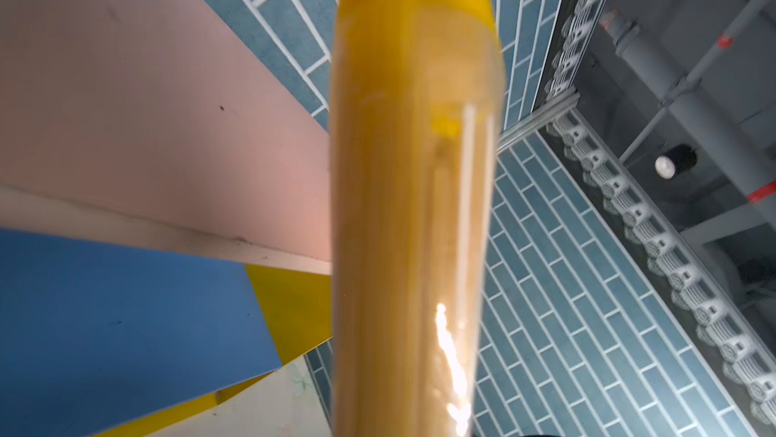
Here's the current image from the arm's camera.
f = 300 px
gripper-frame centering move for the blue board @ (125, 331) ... 29 centimetres left and 12 centimetres down.
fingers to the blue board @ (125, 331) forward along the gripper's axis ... 19 centimetres.
